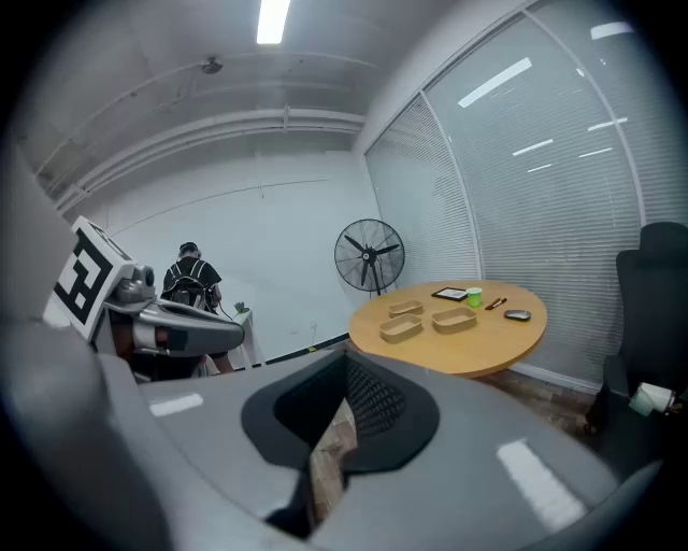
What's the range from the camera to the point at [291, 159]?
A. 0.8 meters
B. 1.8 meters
B. 1.8 meters
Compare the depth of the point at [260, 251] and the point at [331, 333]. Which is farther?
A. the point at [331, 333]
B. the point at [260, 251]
A. the point at [331, 333]
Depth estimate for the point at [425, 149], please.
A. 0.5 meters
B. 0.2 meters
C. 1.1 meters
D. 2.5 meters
C. 1.1 meters
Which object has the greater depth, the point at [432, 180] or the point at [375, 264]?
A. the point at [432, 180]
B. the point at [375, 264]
B. the point at [375, 264]
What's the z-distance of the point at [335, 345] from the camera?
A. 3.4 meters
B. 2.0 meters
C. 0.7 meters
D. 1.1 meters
B. 2.0 meters
